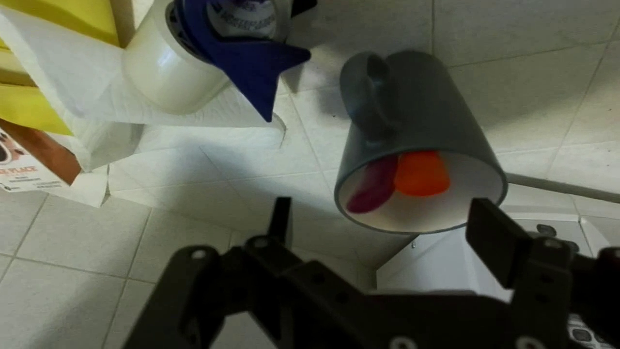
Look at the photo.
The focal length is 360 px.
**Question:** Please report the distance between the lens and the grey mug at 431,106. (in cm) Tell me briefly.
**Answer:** The camera is 18.9 centimetres from the grey mug at 431,106.

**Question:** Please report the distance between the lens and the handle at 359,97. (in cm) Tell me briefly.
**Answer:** The camera is 16.9 centimetres from the handle at 359,97.

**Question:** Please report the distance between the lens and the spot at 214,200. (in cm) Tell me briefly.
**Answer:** The camera is 43.2 centimetres from the spot at 214,200.

